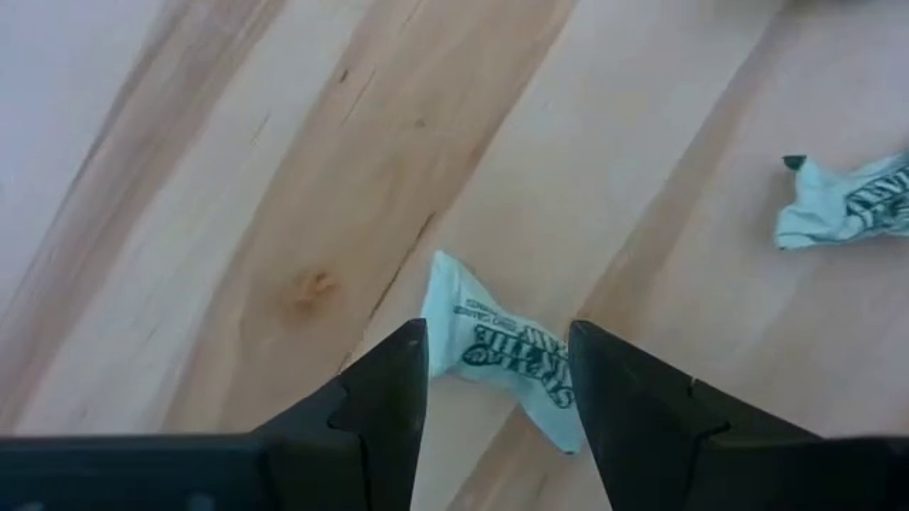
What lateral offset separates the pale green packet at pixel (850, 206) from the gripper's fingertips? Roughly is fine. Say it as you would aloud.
right by nine centimetres
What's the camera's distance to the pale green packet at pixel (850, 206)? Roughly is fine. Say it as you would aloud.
eleven centimetres
